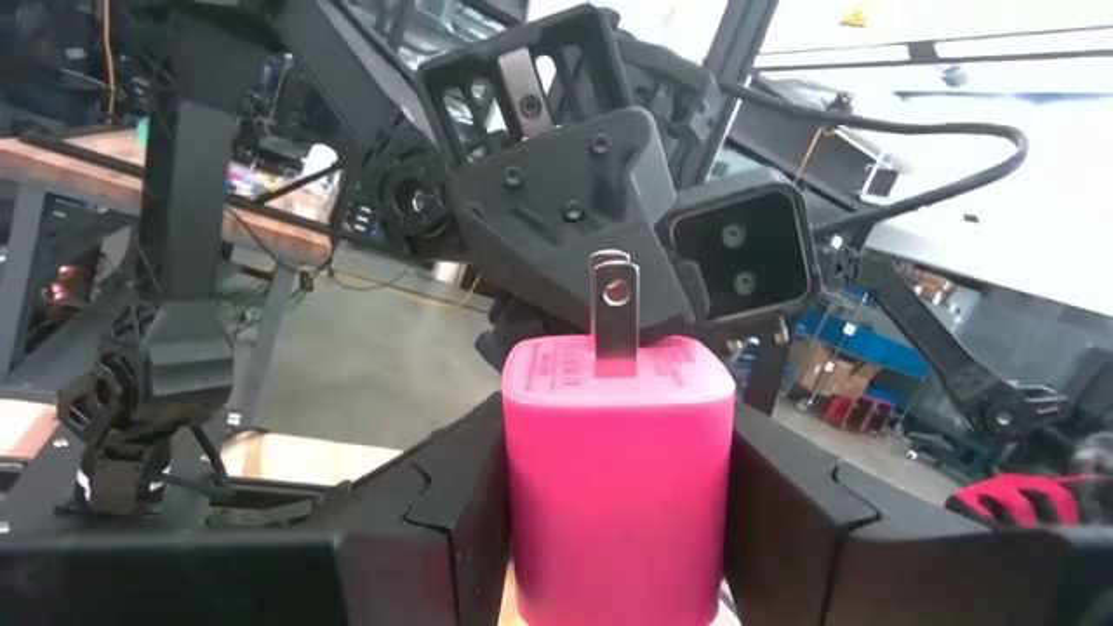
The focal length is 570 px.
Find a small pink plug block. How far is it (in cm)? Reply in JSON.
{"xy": [613, 473], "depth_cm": 8.2}
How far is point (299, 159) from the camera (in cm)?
240.7
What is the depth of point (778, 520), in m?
0.076
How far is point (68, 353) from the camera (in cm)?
185.6
